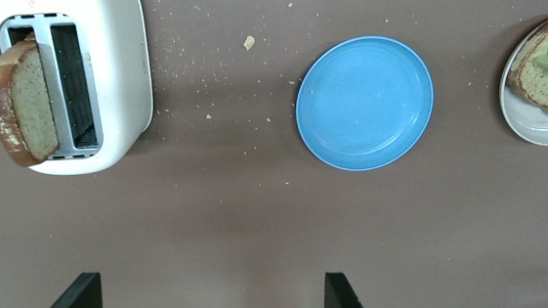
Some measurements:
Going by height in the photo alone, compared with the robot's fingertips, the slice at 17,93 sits higher.
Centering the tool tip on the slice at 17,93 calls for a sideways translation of 184 mm to the left.
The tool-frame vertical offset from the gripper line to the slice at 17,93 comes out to 86 mm up.
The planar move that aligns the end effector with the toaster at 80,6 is 141 mm to the left and 170 mm up.
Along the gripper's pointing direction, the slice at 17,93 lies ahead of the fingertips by 172 mm.
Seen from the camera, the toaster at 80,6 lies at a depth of 360 mm.
